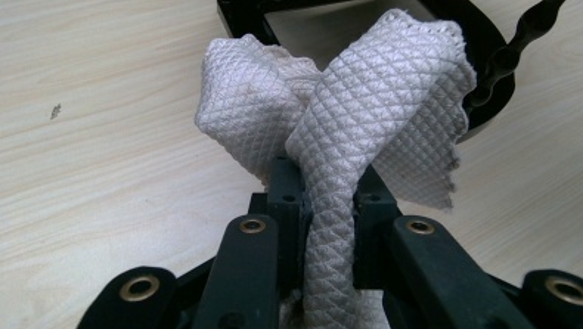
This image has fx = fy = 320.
Measured from the camera, the bunched white quilted cloth seen at x=338, y=124 is 0.084 meters away.
The z-distance from the camera to the spot at x=139, y=160 is 0.235 meters.
The distance between the lens and the spot at x=83, y=223 is 0.207 meters.
The spot at x=439, y=77 sits 0.089 meters from the camera.
Seen from the camera, of the spot at x=80, y=297 and the spot at x=18, y=108 the further one is the spot at x=18, y=108.
The camera's distance to the spot at x=101, y=64 comes out to 0.282 meters.
